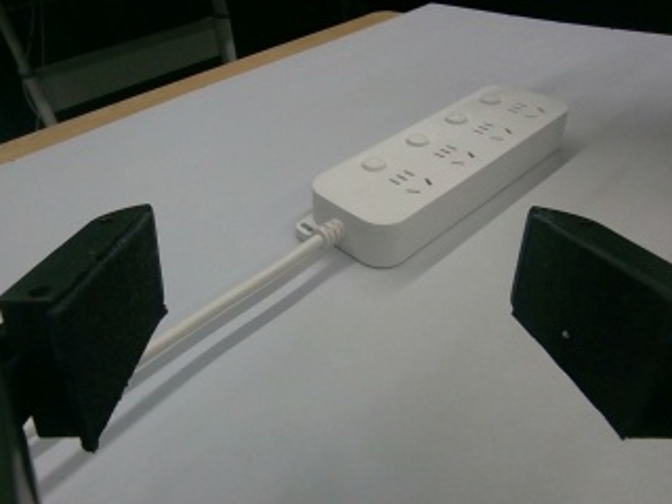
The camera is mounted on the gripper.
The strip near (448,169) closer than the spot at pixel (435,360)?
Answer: nope
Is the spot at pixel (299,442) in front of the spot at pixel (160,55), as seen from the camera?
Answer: yep
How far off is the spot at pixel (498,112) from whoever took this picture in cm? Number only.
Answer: 33.6
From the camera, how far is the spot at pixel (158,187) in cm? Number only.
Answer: 34.3
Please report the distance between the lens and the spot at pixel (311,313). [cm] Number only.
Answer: 23.9
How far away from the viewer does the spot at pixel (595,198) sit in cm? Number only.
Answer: 30.6
